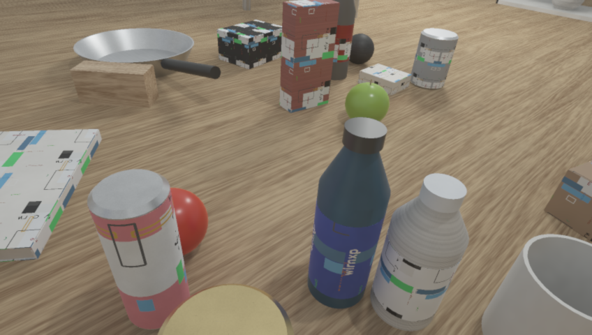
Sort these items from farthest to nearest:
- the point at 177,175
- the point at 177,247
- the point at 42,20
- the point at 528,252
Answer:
the point at 42,20, the point at 177,175, the point at 528,252, the point at 177,247

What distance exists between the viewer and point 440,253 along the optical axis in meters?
0.262

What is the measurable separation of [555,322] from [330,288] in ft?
0.537

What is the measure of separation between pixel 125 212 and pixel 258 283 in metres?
0.163

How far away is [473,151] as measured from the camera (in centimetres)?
57.7

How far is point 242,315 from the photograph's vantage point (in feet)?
0.662

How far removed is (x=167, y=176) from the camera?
48.0cm

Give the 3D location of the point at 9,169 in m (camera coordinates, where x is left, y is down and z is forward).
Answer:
(0.352, 0.002, 0.444)

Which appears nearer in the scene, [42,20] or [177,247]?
[177,247]

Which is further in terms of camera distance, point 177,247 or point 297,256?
point 297,256

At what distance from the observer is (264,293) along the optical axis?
21.6cm

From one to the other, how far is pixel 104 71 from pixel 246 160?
11.86 inches

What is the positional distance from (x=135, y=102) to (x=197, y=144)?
0.173 metres

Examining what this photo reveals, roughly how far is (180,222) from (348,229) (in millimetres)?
159

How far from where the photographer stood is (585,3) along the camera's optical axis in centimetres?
181.0

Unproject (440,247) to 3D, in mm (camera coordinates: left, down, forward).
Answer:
(-105, 58, 262)

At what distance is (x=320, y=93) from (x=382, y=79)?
15.7cm

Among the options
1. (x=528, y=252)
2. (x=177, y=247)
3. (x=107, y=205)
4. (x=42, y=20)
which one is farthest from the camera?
(x=42, y=20)

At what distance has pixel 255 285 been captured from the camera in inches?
13.69

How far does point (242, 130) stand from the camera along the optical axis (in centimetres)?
58.8

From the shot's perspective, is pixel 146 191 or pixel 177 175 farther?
pixel 177 175

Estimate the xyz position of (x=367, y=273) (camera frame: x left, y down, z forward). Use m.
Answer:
(-0.063, 0.094, 0.319)

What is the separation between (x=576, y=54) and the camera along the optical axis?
1064 mm
